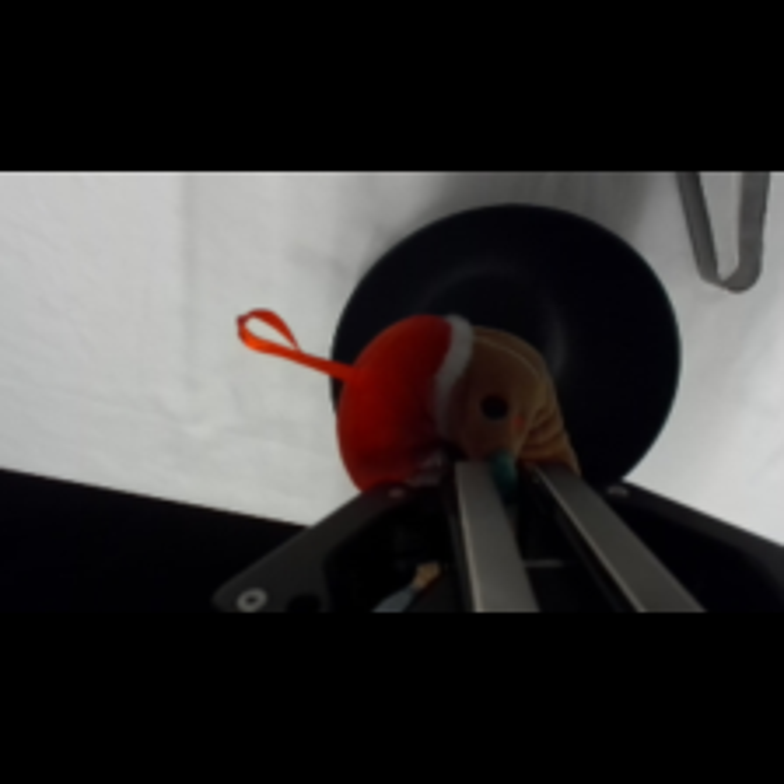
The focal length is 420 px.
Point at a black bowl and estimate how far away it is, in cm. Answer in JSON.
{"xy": [607, 327], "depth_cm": 23.4}
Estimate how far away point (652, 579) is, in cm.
7.3
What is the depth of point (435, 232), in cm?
19.9
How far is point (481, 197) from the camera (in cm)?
23.9
